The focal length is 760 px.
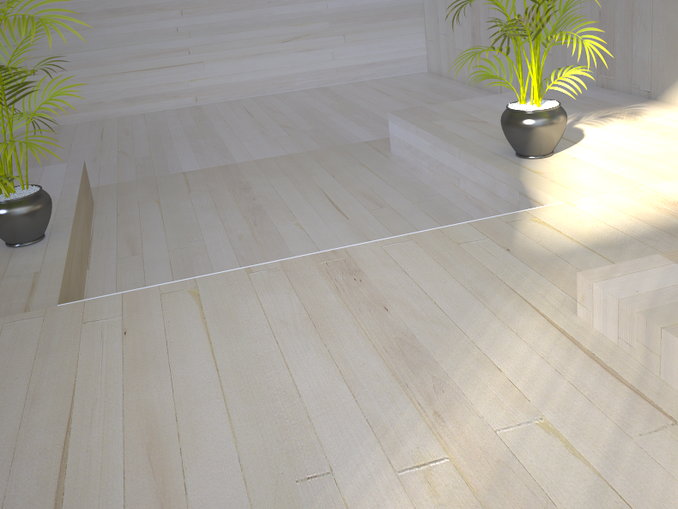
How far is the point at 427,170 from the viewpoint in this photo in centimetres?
424

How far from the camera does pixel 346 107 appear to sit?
6318 mm

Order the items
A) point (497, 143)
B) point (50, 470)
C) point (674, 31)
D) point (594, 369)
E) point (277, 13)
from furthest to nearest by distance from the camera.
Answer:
point (277, 13) → point (674, 31) → point (497, 143) → point (594, 369) → point (50, 470)

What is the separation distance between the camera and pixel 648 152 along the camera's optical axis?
3.34 metres

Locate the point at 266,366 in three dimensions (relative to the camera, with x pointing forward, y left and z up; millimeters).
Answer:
(1975, 185, -285)

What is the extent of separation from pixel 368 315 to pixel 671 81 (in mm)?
2870

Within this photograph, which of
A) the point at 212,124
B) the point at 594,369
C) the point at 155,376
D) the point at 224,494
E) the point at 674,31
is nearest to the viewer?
the point at 224,494

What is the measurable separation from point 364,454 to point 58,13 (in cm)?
611

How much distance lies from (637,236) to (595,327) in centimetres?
66

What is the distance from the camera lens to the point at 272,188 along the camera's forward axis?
436 centimetres

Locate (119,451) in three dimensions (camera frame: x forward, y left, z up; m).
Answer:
(1.71, 0.48, -0.43)

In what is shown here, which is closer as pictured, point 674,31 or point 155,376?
point 155,376

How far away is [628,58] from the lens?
4.45 meters

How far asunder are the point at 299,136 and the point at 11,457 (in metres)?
4.03

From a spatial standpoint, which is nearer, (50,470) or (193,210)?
(50,470)

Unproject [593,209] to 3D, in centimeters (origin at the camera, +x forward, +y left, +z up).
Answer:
(276, -94, 17)

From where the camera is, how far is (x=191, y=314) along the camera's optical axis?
231 cm

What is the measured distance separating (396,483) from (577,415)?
1.41ft

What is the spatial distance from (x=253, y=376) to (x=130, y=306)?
66 cm

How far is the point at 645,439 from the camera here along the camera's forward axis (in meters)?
1.54

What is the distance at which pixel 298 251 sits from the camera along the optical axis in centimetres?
342

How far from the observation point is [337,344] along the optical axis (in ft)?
6.70

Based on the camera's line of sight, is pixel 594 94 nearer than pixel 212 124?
Yes
